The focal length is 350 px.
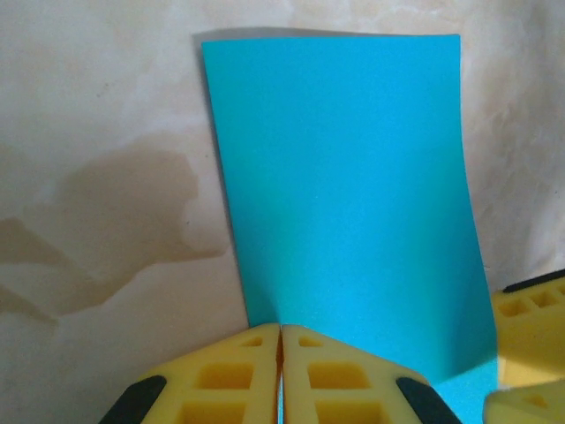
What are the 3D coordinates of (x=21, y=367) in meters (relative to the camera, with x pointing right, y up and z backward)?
(-0.045, -0.027, -0.061)

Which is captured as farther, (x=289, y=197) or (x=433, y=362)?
(x=433, y=362)

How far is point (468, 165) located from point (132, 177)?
0.416 ft

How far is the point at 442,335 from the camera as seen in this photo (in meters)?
0.13

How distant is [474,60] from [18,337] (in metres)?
0.16

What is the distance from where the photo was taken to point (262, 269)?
8.7 cm

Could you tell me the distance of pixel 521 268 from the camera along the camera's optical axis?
19.2 cm

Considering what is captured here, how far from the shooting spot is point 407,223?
0.380 feet

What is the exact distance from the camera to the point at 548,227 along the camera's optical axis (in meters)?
0.21

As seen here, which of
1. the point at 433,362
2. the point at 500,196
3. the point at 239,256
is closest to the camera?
the point at 239,256

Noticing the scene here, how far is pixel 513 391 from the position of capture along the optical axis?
0.11 meters

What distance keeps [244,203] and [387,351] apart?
0.253 feet

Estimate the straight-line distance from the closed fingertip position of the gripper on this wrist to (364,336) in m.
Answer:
0.03

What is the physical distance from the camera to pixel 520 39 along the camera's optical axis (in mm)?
143

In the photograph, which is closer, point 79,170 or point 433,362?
point 79,170

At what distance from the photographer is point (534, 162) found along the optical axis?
0.18 m

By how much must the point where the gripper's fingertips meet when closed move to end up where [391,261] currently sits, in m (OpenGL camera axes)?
(0.037, 0.019, -0.020)

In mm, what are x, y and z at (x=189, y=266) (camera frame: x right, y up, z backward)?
(-19, -11, -76)

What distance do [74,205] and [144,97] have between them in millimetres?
23

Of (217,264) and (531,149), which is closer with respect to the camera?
(217,264)

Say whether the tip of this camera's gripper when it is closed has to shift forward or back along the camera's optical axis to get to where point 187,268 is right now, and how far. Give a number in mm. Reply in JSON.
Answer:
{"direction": "back", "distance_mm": 18}

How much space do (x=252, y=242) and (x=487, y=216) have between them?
4.90 inches

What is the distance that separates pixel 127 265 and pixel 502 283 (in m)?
0.19

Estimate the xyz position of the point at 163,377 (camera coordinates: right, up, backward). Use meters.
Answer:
(-0.021, -0.030, -0.064)

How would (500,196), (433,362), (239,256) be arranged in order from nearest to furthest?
(239,256) < (433,362) < (500,196)

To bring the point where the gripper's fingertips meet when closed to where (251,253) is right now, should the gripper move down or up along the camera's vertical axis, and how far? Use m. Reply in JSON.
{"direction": "up", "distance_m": 0.025}

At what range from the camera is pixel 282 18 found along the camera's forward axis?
78 mm
